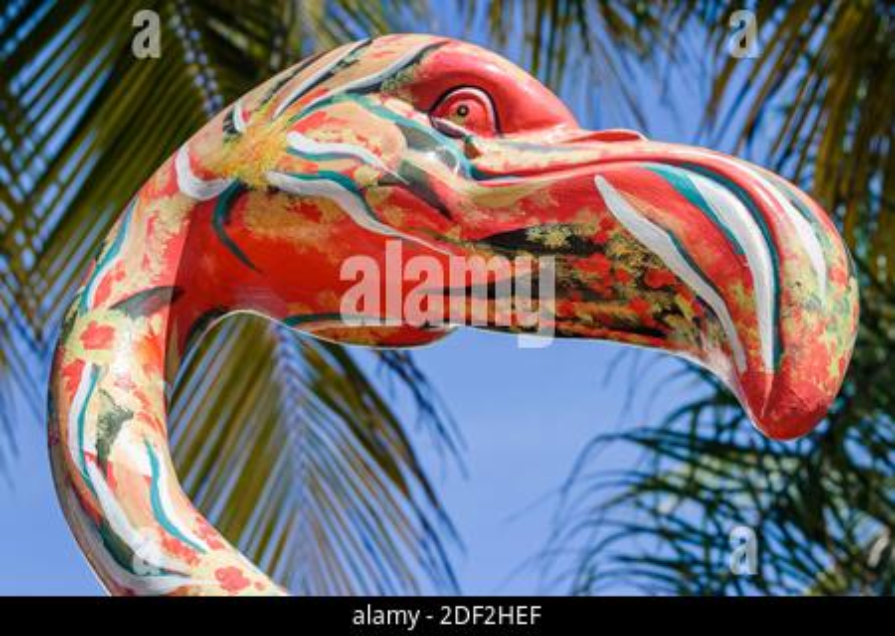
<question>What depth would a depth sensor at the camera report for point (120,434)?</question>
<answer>2.16 metres</answer>
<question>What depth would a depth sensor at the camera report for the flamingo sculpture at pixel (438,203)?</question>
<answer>2.14 metres</answer>
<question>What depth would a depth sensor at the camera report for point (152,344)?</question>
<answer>2.24 metres</answer>
